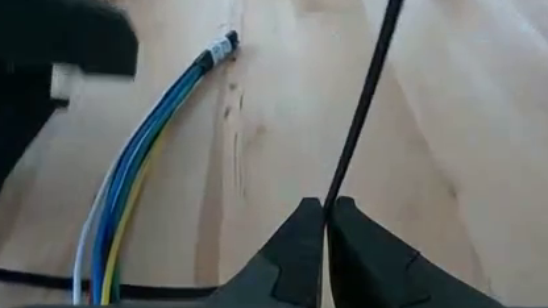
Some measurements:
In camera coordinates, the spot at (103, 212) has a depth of 164 mm.
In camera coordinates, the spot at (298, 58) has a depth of 237 mm.
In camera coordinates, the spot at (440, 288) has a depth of 62 mm.
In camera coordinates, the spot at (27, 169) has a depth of 198 mm.
